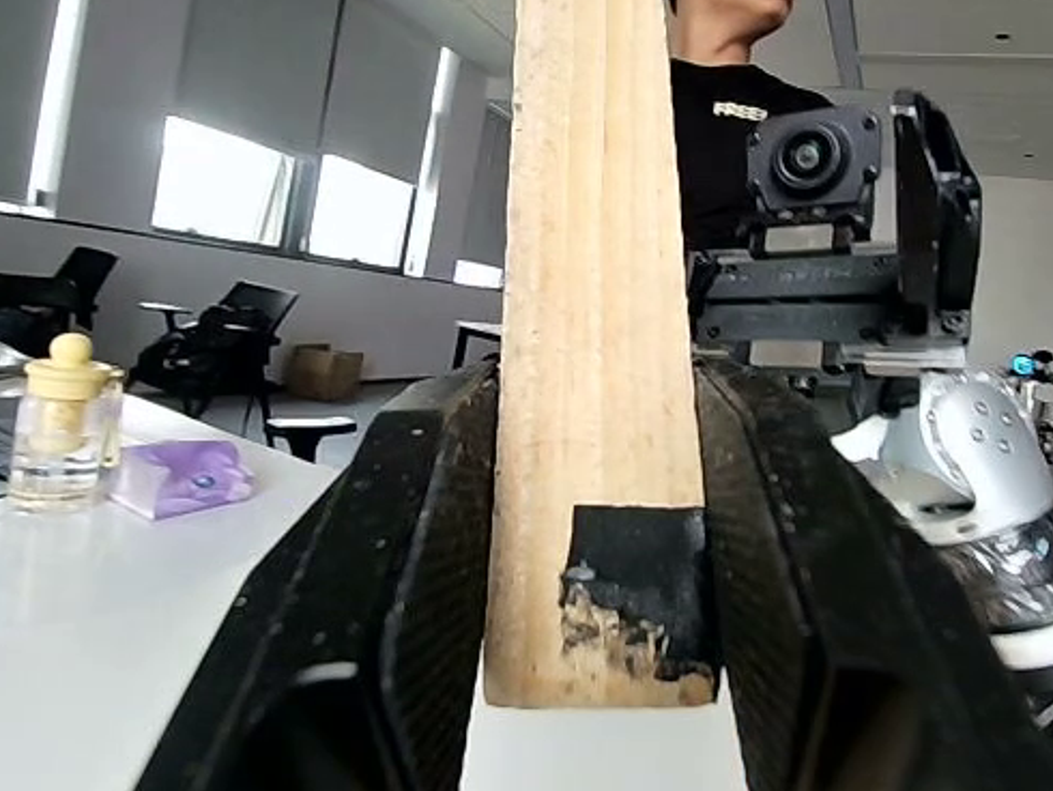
the purple tissue box at pixel (181, 476) depth estimate = 0.744 meters
the purple tissue box at pixel (181, 476) width estimate = 0.082 meters
